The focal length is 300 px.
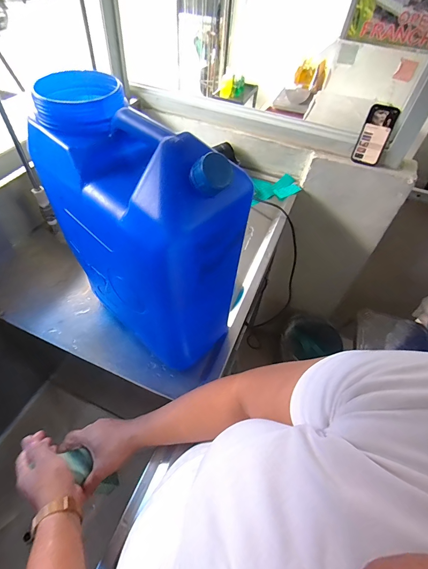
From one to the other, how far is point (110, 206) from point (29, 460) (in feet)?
1.322

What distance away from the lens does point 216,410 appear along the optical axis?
0.430 meters

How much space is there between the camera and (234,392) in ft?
1.345

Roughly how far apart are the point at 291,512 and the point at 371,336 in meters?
1.157

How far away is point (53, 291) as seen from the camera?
69.9 centimetres

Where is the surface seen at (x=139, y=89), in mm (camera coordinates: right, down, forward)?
(-258, -672, 1017)

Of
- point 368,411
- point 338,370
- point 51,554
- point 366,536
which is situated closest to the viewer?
point 366,536

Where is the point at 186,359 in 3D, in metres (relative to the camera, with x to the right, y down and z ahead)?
(-0.052, 0.138, 0.567)

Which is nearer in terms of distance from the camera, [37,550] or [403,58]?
[37,550]

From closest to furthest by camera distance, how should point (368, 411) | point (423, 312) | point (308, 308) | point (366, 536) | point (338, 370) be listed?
point (366, 536)
point (368, 411)
point (338, 370)
point (423, 312)
point (308, 308)

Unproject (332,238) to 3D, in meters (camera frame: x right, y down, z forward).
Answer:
(0.432, -0.171, 1.115)

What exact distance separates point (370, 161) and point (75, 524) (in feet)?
3.373

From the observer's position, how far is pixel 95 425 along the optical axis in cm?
50.4

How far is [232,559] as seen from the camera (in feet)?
0.680

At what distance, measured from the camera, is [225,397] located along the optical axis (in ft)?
1.370

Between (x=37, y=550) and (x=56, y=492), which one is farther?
(x=56, y=492)

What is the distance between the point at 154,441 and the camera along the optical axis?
479 mm

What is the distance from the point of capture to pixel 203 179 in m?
0.295

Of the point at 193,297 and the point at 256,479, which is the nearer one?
the point at 256,479

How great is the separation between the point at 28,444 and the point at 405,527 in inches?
20.03

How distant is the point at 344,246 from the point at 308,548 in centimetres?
107.4

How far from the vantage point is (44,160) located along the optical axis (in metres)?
0.402

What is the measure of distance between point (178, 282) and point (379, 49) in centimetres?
154.3
